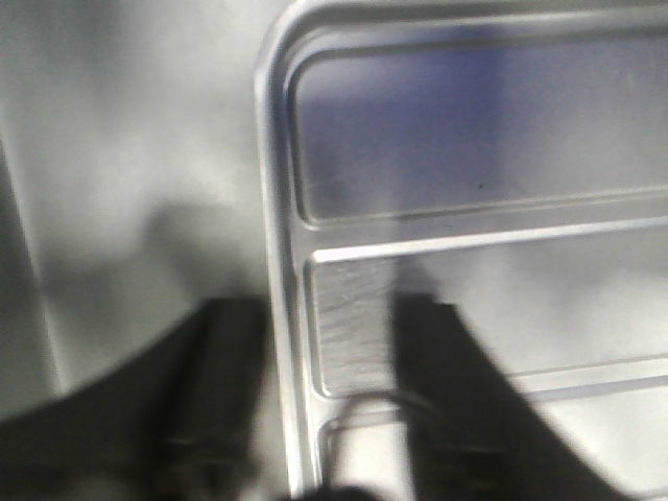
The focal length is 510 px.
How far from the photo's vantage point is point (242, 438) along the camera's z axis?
0.282ft

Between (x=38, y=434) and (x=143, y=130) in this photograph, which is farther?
(x=143, y=130)

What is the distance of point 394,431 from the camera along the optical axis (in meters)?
0.140

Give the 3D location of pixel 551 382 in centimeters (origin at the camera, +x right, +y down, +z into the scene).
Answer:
(6.1, 4.1, 13.7)

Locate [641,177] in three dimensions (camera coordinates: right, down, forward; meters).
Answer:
(0.077, -0.012, 0.125)

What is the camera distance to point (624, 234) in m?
0.128

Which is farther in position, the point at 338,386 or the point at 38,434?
the point at 338,386

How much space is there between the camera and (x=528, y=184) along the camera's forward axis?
124 mm

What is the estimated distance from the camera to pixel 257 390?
111mm

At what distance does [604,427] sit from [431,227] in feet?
0.251

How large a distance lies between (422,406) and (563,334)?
66 millimetres

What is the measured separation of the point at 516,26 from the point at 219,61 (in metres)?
0.064

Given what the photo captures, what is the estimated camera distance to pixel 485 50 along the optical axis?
0.112 m

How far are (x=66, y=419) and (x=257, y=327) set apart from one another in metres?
0.046

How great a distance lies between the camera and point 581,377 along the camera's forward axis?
0.138 meters

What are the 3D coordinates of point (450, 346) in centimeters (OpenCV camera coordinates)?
(2.4, 2.2, 9.7)

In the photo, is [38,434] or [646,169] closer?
[38,434]

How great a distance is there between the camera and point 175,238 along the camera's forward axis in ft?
0.400

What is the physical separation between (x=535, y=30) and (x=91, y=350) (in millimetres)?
128

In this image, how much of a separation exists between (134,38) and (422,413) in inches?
3.57

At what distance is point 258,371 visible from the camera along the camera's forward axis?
0.113 metres
